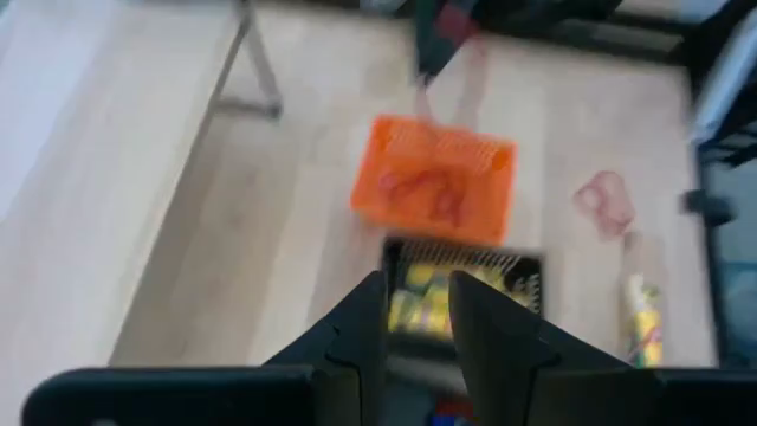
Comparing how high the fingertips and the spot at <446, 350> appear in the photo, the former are higher.
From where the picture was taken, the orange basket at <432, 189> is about 441mm away.
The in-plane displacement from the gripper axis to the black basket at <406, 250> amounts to 14mm to the right and 108mm down.
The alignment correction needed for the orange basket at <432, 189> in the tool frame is 47mm to the right and 66mm down.
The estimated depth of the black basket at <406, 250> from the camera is 385mm.
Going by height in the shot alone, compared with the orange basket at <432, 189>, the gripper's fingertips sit lower.
